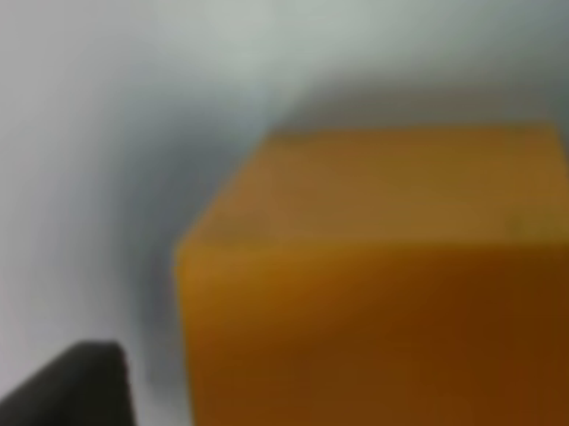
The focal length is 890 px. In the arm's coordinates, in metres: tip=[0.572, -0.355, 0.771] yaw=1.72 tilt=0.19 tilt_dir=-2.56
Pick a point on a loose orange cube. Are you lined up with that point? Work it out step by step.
Loose orange cube: pixel (382, 312)
Going straight down, the gripper lands at: (432, 372)
Gap right in the image: about -0.004 m
Gap up in the image: about 0.022 m
Image right, in the arm's axes = (cos(yaw), sin(yaw)) = (cos(1.72), sin(1.72)) = (-0.149, 0.989)
Image up, in the arm's axes = (-sin(yaw), cos(yaw)) = (-0.989, -0.149)
Move = gap right * image right + gap up * image up = -0.004 * (-0.149, 0.989) + 0.022 * (-0.989, -0.149) = (-0.021, -0.007) m
New position = tip + move = (0.572, -0.355) + (-0.021, -0.007) = (0.551, -0.362) m
Distance to move = sqrt((-0.021)^2 + (-0.007)^2) = 0.022 m
Lined up (within 0.02 m)? 0.022 >= 0.02, so no
